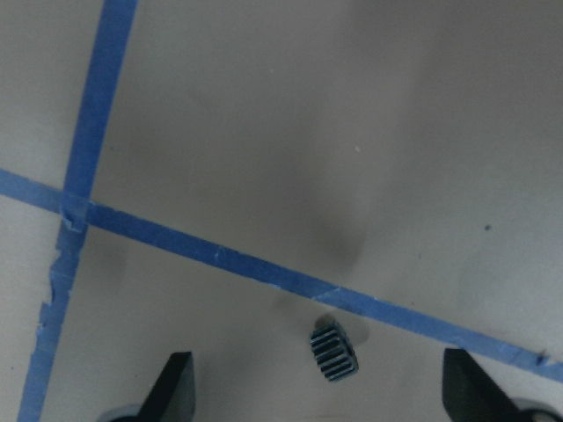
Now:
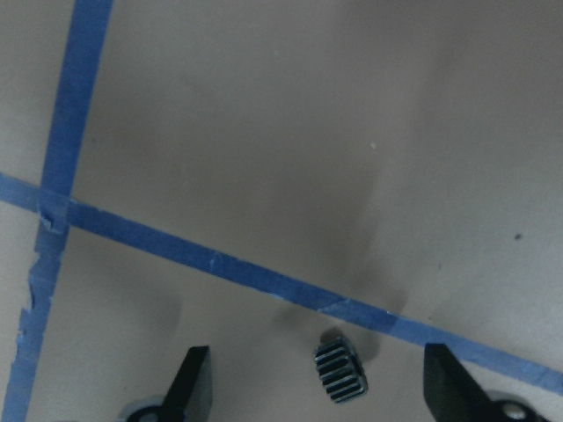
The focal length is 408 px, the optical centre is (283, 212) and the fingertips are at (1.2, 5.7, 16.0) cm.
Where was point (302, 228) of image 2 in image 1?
[297, 224]
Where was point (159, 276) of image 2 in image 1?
[168, 269]
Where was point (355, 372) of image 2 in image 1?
[347, 352]
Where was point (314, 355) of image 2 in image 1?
[309, 338]
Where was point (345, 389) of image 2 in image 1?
[338, 367]
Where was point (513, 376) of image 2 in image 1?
[491, 356]
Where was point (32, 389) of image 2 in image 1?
[49, 378]
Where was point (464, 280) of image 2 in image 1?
[442, 268]
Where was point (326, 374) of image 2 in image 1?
[321, 355]
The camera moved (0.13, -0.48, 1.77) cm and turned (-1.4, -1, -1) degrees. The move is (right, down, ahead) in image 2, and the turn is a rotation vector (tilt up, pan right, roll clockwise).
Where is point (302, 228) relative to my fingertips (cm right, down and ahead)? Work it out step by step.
In image 1: (297, 224)
Lens distortion: small
With the camera's turn undone = (297, 224) rotated by (1.4, 1, 1) degrees = (304, 214)
Disparity in y = 214 - 228 = -14 px
Pixels from centre = 214 - 212 = 2 px
Depth = (focal length * move down - pixels from centre * move ahead) / disparity = (408 * (-0.48) - 2 * 1.77) / (-14) = (-195.84 - 3.54) / (-14) = -199.38 / (-14) = 14.2 cm
Right of the camera = (x - centre x) * depth / focal length = (302 - 283) * 14.2 / 408 = 0.7 cm
Down from the camera = (y - centre y) * depth / focal length = (228 - 212) * 14.2 / 408 = 0.6 cm
Offset = (right, down, depth) - fingertips = (0.7, 0.6, 14.2) - (1.2, 5.7, 16.0) = (-0.5, -5.1, -1.8) cm
Between the fingers? no
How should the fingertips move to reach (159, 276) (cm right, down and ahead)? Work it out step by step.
In image 1: (168, 269)
Lens distortion: small
With the camera's turn undone = (168, 269) rotated by (1.4, 1, 1) degrees = (175, 257)
Disparity in y = 257 - 276 = -19 px
Pixels from centre = 257 - 212 = 45 px
Depth = (focal length * move down - pixels from centre * move ahead) / disparity = (408 * (-0.48) - 45 * 1.77) / (-19) = (-195.84 - 79.65) / (-19) = -275.49 / (-19) = 14.5 cm
Right of the camera = (x - centre x) * depth / focal length = (159 - 283) * 14.5 / 408 = -4.4 cm
Down from the camera = (y - centre y) * depth / focal length = (276 - 212) * 14.5 / 408 = 2.3 cm
Offset = (right, down, depth) - fingertips = (-4.4, 2.3, 14.5) - (1.2, 5.7, 16.0) = (-5.6, -3.4, -1.5) cm
Between the fingers? no
